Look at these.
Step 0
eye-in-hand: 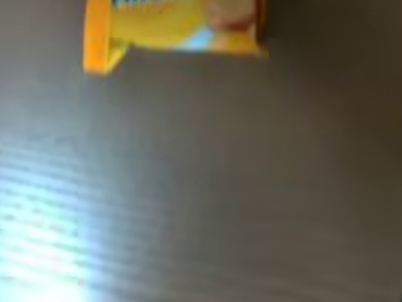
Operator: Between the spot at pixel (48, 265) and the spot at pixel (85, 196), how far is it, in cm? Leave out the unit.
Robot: 3.8
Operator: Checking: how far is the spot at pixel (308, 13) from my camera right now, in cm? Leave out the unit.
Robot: 21.4
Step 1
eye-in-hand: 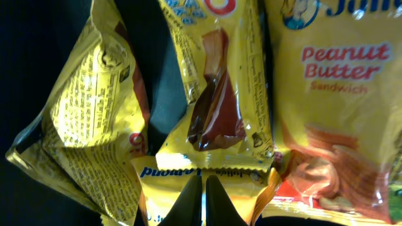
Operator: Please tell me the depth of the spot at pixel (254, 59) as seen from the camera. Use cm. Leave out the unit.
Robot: 7.0
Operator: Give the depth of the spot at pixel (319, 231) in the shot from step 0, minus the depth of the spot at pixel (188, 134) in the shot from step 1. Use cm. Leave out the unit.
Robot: 15.6
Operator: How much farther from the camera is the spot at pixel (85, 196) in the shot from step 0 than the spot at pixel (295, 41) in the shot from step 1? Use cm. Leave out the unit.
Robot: 15.4
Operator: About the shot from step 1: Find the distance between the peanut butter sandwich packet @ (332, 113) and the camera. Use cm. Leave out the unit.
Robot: 6.7
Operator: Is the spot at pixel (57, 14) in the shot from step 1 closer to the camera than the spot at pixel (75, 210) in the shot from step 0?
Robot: Yes
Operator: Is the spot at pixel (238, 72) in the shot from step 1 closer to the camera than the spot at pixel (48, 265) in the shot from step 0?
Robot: Yes
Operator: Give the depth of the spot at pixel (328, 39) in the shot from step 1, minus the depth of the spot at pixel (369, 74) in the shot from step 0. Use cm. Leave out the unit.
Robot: -16.3
